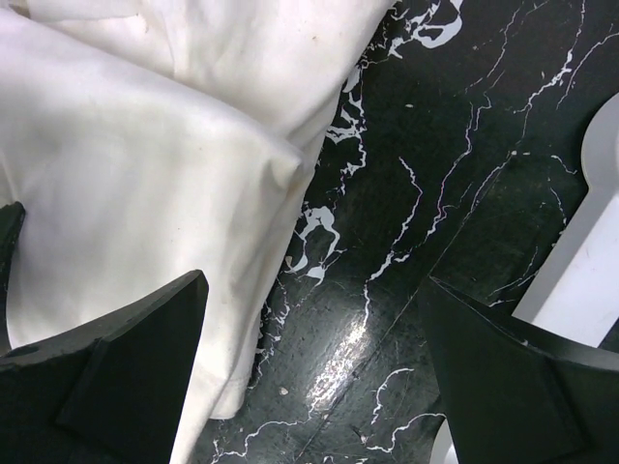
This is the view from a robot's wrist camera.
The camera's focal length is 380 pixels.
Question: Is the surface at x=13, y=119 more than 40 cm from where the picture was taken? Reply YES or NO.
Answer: NO

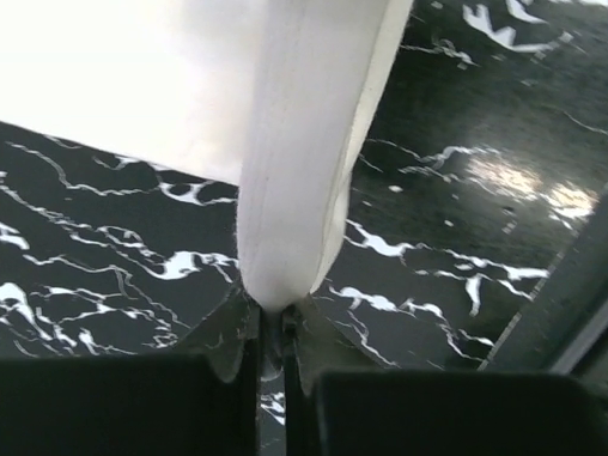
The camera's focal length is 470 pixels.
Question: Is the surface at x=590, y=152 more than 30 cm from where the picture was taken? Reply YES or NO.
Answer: NO

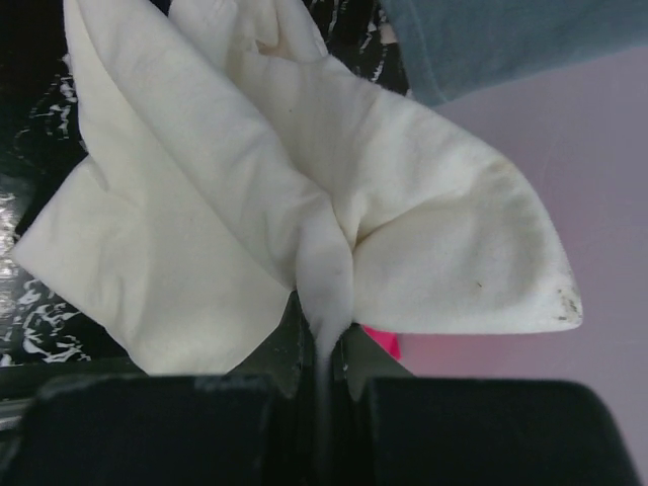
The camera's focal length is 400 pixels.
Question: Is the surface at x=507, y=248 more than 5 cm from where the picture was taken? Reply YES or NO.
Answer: YES

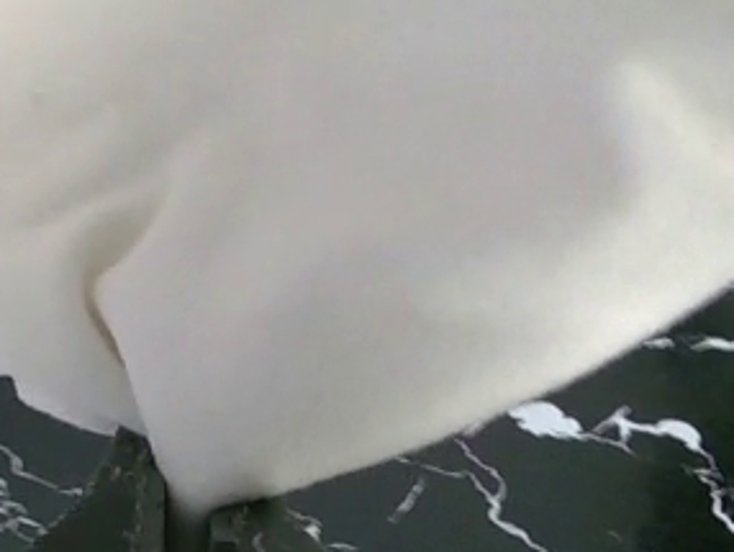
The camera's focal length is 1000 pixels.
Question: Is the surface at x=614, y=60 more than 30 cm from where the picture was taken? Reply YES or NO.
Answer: NO

